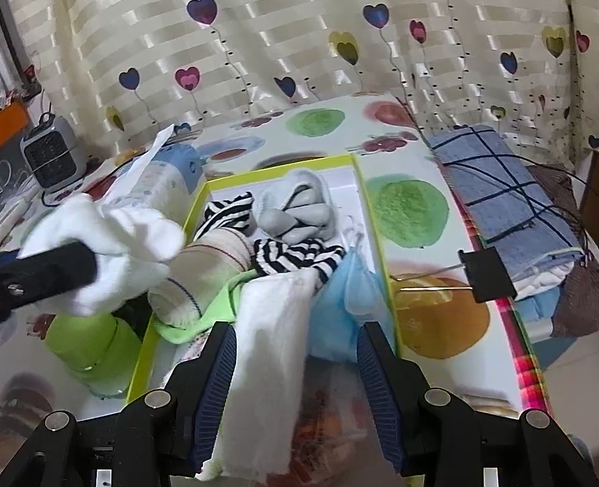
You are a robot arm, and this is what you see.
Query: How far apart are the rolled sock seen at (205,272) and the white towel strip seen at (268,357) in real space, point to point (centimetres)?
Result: Looks like 8.6 cm.
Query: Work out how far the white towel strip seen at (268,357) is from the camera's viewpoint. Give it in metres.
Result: That's 0.145 m.
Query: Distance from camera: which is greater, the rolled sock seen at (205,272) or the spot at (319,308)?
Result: The rolled sock seen at (205,272) is deeper.
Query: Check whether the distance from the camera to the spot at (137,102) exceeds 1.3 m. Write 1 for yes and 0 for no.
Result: 0
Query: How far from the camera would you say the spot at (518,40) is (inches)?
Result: Depth: 20.6 in.
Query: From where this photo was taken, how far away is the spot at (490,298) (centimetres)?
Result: It's 20.7 cm away.
